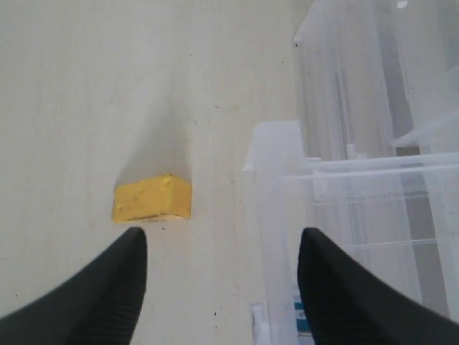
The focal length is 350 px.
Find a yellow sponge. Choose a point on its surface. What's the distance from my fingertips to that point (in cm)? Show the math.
Where the fingertips would meet: at (226, 251), depth ≈ 12.0 cm
Yellow sponge: at (161, 198), depth ≈ 29.9 cm
Forward = object depth - fingertip depth = 29.9 - 12.0 = 17.9 cm
Right of the fingertips ≈ -5.6 cm
Down from the fingertips ≈ 0.2 cm
Straight-line distance = sqrt(forward^2 + right^2 + down^2) = sqrt(17.9^2 + (-5.6)^2 + 0.2^2) = 18.8 cm
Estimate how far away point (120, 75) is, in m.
0.372
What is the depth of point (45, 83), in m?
0.359
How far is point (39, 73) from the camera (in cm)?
36.2
